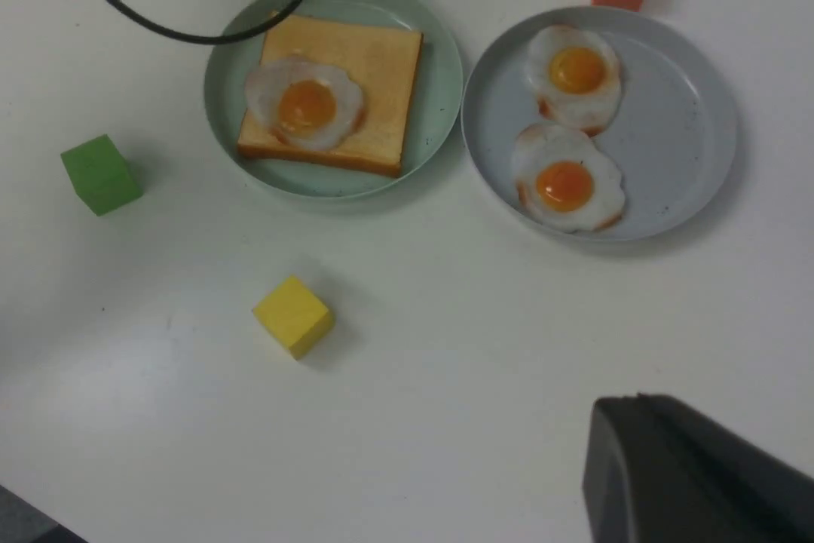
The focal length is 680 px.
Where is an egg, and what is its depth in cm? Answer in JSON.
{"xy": [304, 96], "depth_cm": 48.0}
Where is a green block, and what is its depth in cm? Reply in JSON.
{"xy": [106, 187], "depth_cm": 46.1}
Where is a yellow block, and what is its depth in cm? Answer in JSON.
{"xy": [291, 311], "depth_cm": 42.3}
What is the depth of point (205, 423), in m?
0.44
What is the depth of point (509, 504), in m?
0.42
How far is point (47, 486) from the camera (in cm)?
42.8
